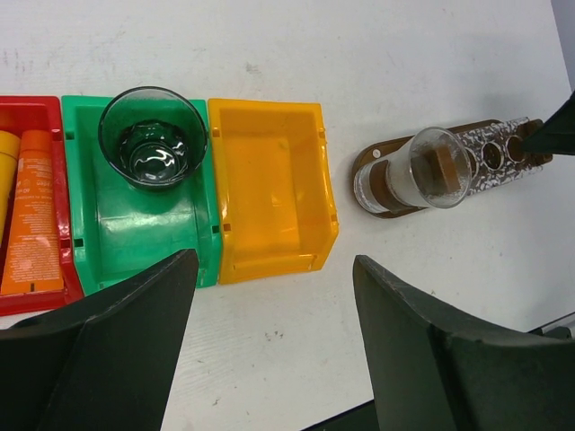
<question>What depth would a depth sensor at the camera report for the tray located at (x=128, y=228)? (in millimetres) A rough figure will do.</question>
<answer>366 mm</answer>
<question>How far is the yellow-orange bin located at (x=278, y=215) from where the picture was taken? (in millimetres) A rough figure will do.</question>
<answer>423 mm</answer>
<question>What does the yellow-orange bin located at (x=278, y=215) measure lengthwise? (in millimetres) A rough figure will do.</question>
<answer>177 mm</answer>
